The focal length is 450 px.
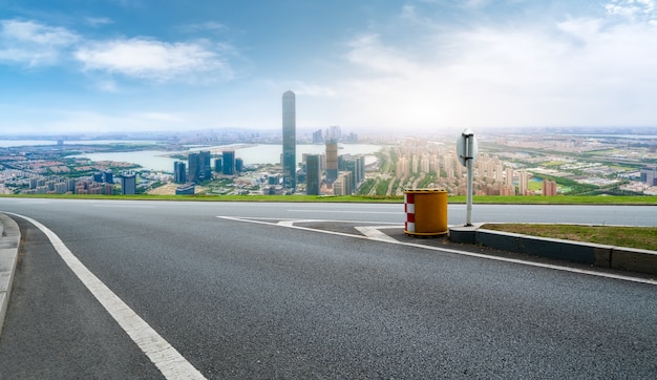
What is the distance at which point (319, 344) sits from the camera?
3.59 metres

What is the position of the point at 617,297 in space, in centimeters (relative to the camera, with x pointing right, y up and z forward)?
(308, -115, 479)

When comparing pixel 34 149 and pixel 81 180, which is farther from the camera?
pixel 34 149

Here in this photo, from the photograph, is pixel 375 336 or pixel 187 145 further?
pixel 187 145

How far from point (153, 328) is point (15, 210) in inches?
806

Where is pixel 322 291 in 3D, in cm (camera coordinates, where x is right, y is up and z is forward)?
(-7, -117, 521)

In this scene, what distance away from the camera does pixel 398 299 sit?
15.9 ft

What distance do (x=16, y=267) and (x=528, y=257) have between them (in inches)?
315

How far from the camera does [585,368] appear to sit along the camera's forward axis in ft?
10.3

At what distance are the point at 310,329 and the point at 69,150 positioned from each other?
59.4m

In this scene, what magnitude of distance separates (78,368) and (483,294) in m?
3.95

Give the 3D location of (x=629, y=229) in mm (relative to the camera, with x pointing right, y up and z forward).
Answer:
(5322, -697, 7957)

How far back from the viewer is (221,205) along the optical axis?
19.7 metres

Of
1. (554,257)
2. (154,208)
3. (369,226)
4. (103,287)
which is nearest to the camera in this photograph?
(103,287)

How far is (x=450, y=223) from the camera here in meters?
11.4

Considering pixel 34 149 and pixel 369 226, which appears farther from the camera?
pixel 34 149

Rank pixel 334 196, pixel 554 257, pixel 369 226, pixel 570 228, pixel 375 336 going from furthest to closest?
1. pixel 334 196
2. pixel 369 226
3. pixel 570 228
4. pixel 554 257
5. pixel 375 336

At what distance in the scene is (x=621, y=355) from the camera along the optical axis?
11.0ft

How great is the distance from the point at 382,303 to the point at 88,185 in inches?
1456

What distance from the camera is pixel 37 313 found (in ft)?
15.4

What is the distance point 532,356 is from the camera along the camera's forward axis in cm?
334

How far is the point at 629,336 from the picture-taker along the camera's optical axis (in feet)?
12.2

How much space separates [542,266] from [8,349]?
6.22m
